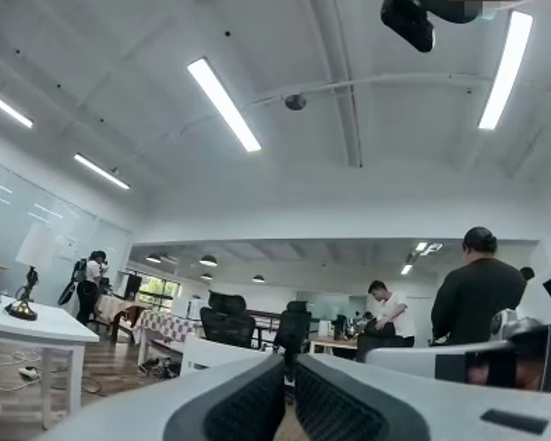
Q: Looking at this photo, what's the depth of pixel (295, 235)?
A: roughly 324.6 centimeters
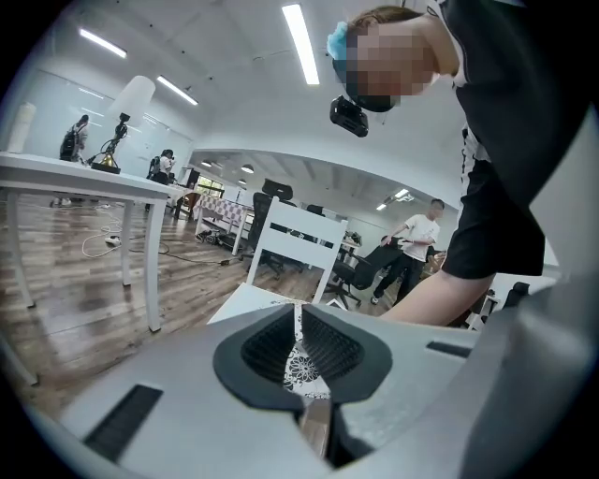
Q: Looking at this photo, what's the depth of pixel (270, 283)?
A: roughly 156.3 centimeters
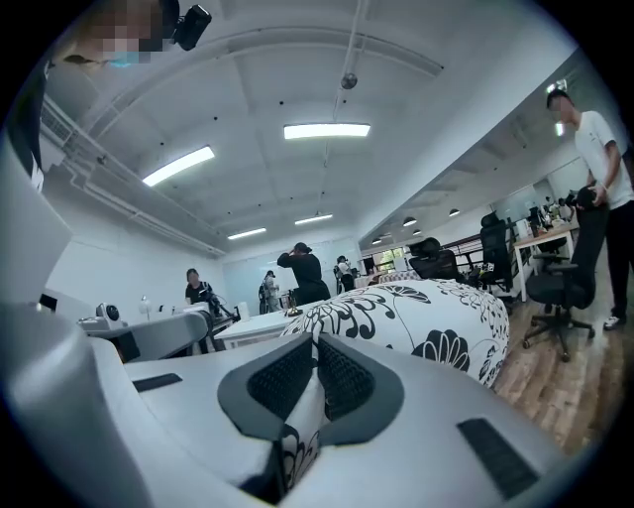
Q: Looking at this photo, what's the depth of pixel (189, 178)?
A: roughly 242.0 centimeters
